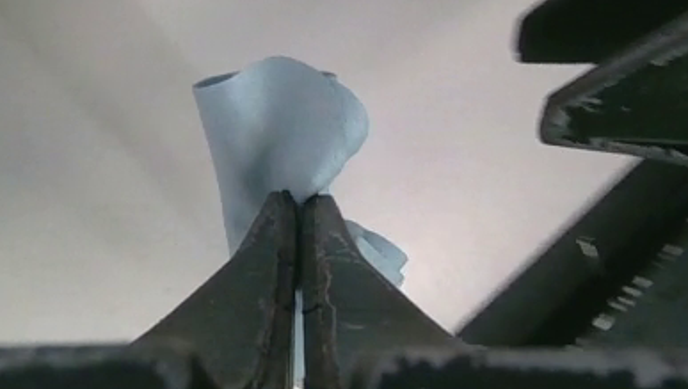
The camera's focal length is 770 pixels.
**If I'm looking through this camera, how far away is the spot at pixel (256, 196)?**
14.6 cm

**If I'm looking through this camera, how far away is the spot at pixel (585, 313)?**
33.5 cm

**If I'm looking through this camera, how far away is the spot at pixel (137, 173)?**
26.4 cm

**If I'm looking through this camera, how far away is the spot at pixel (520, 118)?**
32.2 cm

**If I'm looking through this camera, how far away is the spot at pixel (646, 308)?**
34.2 cm

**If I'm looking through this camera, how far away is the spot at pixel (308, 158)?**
14.2 cm

